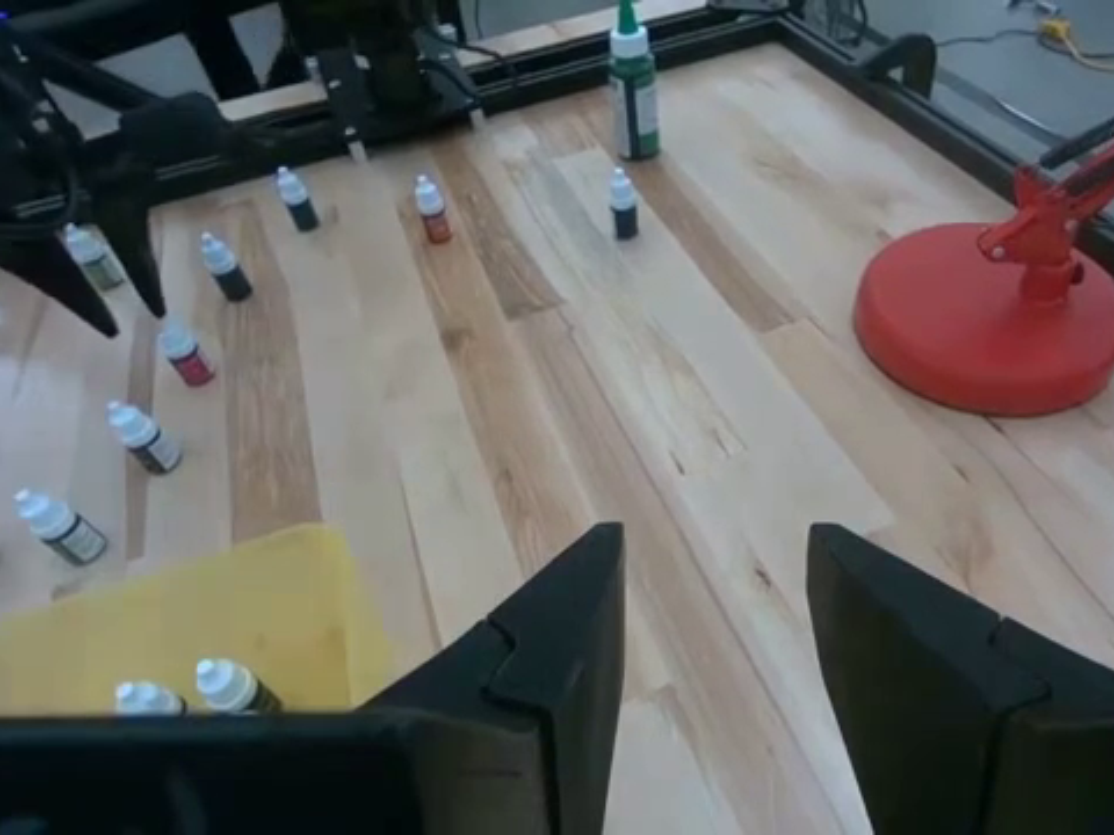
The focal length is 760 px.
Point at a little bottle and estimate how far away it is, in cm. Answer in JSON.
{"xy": [73, 536], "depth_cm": 37.3}
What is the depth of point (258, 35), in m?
1.010
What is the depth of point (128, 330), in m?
0.516
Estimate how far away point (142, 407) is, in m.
0.461
